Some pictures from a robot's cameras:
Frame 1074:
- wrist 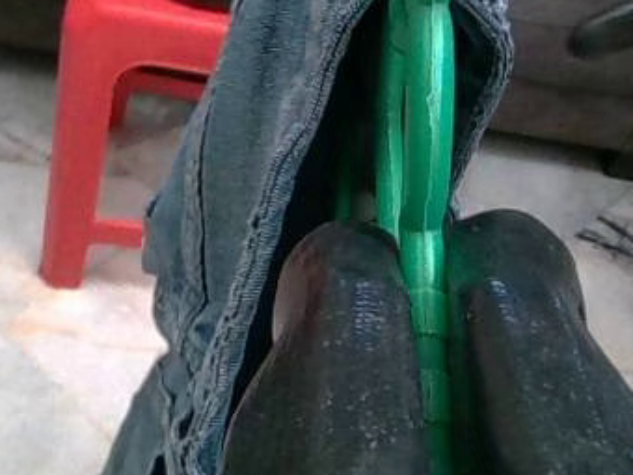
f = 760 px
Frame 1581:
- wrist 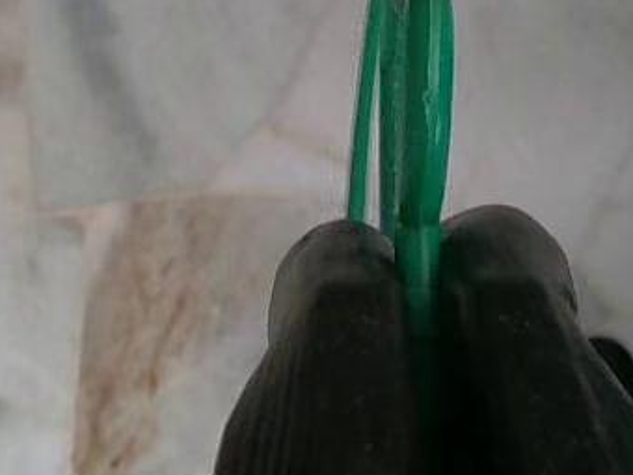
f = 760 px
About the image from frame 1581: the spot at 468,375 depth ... 6.6 centimetres
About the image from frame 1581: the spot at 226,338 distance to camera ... 69.6 centimetres
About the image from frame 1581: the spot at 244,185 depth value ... 70.5 centimetres
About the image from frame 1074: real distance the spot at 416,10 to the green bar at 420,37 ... 0.3 centimetres
